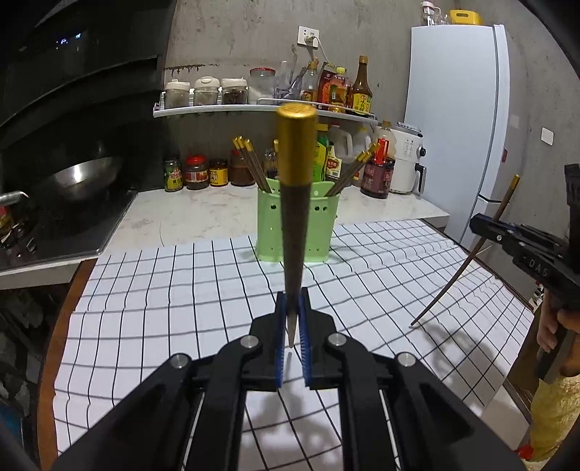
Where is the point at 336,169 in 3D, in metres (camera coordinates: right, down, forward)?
(0.182, -0.291, 0.828)

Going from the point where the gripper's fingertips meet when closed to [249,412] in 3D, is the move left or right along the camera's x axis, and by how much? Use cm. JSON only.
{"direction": "left", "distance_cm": 4.2}

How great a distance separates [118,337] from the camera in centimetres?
22.2

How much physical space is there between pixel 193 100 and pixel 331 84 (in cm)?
48.0

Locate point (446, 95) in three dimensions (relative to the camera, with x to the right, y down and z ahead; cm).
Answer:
(67.5, -64.4, 62.2)

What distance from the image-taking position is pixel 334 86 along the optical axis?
2.129ft

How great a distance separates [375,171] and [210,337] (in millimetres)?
739

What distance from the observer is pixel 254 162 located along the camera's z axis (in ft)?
0.965

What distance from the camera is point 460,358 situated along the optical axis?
0.759 feet

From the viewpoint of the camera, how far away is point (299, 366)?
23.7 centimetres

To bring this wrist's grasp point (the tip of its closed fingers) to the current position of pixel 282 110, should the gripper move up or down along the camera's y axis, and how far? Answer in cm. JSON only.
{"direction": "up", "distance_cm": 6.3}

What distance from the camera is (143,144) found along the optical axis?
60.3 centimetres

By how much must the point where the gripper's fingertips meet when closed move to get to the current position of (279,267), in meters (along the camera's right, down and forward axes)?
(-0.018, 0.007, 0.264)

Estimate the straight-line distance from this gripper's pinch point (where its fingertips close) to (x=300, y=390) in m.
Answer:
0.150

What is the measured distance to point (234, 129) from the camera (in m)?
0.710

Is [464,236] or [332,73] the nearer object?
[332,73]

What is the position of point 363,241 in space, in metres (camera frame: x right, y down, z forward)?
(0.170, -0.006, 0.500)

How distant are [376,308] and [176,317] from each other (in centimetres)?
29.9

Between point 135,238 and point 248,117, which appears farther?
point 248,117

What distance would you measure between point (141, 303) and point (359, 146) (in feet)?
2.900

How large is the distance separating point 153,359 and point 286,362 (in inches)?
6.52

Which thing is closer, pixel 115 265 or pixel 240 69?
pixel 115 265

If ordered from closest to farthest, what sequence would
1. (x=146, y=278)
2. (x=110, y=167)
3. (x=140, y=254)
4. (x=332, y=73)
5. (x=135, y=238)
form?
(x=146, y=278), (x=140, y=254), (x=135, y=238), (x=110, y=167), (x=332, y=73)

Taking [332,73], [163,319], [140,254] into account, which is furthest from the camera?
[332,73]

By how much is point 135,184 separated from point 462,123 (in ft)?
4.275

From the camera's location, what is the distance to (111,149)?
1.798 feet

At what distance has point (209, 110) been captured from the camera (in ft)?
1.774
